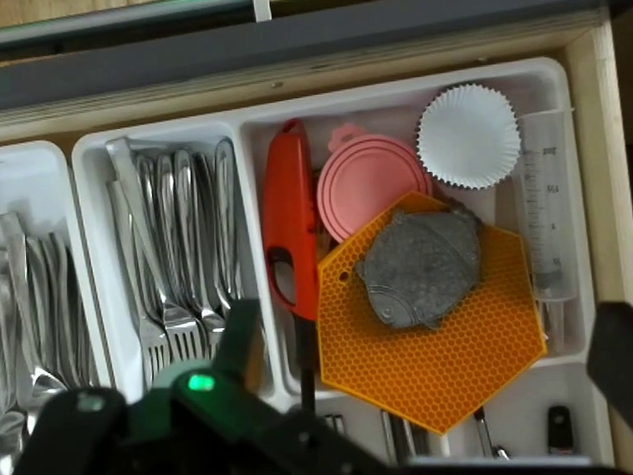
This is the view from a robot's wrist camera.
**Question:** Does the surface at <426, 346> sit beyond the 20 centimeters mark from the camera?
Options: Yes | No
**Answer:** Yes

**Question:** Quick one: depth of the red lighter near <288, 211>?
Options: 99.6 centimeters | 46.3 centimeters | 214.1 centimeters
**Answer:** 46.3 centimeters

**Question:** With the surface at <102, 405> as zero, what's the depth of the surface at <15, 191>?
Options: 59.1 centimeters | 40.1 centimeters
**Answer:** 40.1 centimeters

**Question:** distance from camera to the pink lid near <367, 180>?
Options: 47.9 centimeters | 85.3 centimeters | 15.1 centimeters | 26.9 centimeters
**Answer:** 47.9 centimeters

